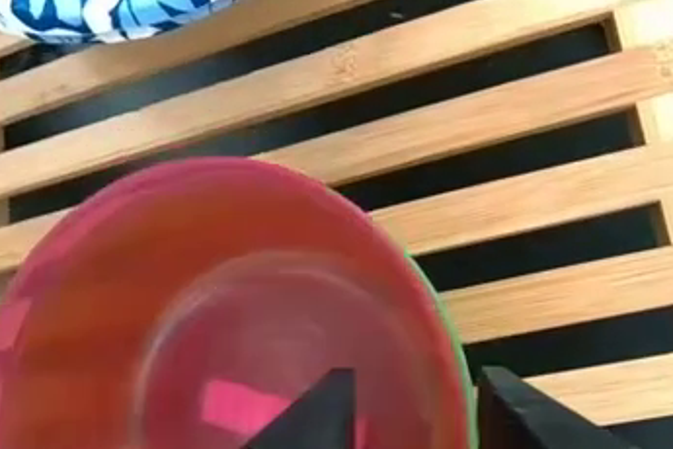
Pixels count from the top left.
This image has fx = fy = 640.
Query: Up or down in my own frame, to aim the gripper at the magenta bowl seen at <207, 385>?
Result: down
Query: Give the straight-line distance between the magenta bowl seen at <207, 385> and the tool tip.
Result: 8.2 cm
